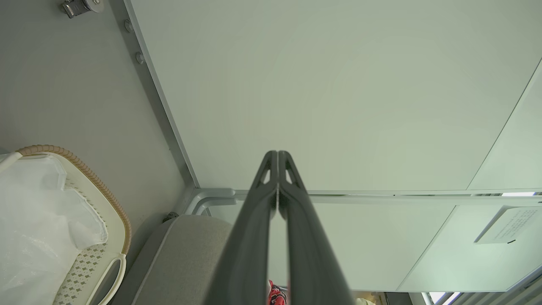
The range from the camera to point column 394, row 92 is 0.59 meters.
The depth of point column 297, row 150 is 0.75 meters.
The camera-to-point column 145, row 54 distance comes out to 0.61 meters.
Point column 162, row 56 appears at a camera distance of 0.61 meters.
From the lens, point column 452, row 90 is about 0.56 meters away.
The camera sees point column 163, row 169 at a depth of 0.78 meters.
